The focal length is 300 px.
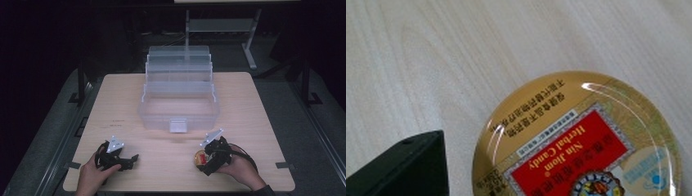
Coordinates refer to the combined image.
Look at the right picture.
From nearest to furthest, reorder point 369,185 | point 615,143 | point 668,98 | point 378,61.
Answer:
point 369,185
point 615,143
point 668,98
point 378,61

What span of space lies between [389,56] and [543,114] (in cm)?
8.3

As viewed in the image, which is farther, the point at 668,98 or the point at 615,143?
the point at 668,98

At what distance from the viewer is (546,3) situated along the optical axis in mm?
141

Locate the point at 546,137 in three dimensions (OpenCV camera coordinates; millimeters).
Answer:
(10, 13, 100)

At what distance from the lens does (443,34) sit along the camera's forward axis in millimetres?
144

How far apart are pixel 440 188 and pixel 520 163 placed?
0.089 feet

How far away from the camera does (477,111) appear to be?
0.131 metres

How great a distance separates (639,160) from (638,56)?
53 mm

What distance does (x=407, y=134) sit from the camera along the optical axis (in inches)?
5.26

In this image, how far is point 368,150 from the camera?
135 mm

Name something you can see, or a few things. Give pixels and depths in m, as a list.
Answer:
- round gold candy tin [576, 173]: 0.095 m

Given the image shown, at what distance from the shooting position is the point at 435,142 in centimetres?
8.2

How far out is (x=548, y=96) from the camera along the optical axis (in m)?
0.105

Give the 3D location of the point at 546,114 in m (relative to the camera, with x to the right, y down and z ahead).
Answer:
(0.010, 0.006, 0.103)

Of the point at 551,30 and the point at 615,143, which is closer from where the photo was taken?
the point at 615,143

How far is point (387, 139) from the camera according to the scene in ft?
0.441
